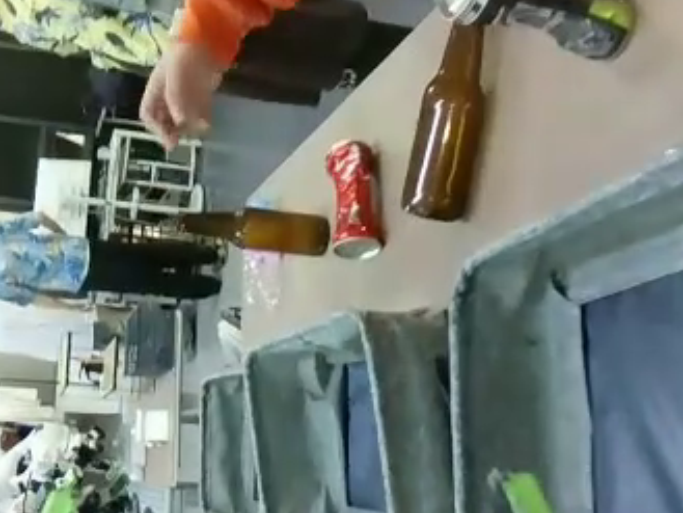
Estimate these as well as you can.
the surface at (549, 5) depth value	44.3 centimetres.
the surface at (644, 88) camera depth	45.5 centimetres.
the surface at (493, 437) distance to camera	47.7 centimetres.
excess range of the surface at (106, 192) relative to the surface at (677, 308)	467.5 centimetres.
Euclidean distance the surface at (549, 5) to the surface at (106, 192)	497.7 centimetres.
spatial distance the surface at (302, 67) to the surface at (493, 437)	133.7 centimetres.
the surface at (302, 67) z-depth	168.1 centimetres.
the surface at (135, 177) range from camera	521.3 centimetres.
